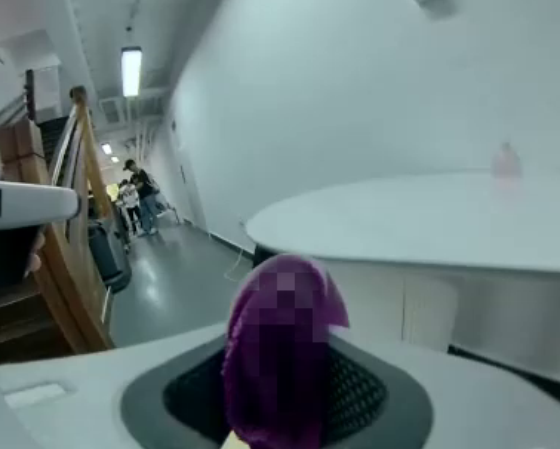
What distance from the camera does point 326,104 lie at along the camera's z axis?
2.843 ft

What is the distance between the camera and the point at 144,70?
2.40 metres

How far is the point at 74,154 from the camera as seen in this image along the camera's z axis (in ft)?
4.49

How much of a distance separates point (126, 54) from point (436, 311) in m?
2.77

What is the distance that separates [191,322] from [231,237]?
114.6cm

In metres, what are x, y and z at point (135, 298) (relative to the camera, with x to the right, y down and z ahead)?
(-1.281, 0.676, 1.741)

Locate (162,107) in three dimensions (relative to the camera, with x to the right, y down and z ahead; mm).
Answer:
(-2094, -2058, 3364)

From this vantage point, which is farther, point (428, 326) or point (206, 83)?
point (206, 83)

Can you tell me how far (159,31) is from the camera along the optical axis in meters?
1.74

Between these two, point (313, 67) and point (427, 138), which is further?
point (313, 67)

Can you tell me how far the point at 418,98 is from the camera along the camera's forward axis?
0.58 metres

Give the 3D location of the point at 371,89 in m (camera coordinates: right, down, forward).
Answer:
(0.331, -0.481, 0.688)

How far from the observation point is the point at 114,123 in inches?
132.84

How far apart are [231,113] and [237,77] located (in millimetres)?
280

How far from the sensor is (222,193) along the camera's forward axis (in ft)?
7.12

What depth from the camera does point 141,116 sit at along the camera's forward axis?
3522mm

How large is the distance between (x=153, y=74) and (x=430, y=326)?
3885 millimetres

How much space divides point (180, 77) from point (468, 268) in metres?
3.09

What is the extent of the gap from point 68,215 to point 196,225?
377.7 centimetres

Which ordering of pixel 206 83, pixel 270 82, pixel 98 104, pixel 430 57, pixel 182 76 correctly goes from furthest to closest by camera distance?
pixel 98 104 > pixel 182 76 > pixel 206 83 > pixel 270 82 > pixel 430 57

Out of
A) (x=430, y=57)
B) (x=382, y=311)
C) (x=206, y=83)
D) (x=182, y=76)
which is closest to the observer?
(x=382, y=311)

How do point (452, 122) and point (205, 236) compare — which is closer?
point (452, 122)

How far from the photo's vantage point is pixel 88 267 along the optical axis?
1.37 meters
